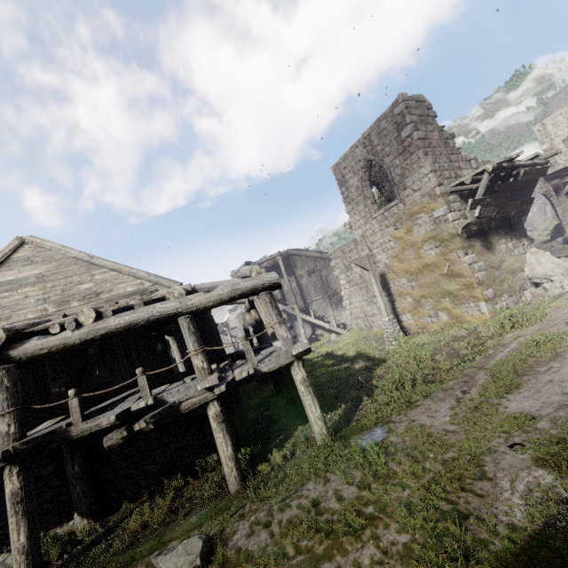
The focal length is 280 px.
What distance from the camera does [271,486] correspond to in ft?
19.9

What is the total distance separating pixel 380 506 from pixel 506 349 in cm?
701

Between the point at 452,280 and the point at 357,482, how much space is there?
11029mm

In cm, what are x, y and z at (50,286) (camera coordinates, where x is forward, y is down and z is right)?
(942, 7, -776)

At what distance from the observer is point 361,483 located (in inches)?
213

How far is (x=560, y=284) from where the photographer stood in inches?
504

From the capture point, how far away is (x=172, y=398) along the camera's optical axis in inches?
277

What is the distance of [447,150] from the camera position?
46.1 feet

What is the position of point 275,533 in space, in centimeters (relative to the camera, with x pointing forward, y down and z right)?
(490, 431, -15)

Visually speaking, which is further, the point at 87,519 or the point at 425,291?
the point at 425,291

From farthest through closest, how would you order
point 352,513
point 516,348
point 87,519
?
point 516,348
point 87,519
point 352,513

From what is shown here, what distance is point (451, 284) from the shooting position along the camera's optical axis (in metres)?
13.5

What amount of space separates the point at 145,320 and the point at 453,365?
9.88 metres

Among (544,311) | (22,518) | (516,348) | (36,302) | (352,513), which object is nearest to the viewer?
(352,513)

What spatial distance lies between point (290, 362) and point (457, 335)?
8490mm

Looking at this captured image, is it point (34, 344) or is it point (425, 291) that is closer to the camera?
point (34, 344)

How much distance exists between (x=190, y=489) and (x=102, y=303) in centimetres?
641

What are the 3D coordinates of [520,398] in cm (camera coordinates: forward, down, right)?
(619, 251, 516)

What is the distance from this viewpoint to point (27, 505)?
236 inches

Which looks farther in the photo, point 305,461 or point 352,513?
point 305,461

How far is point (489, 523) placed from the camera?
3.78 metres

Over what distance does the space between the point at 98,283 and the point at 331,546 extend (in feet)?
32.0

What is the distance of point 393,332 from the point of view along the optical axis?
1502cm
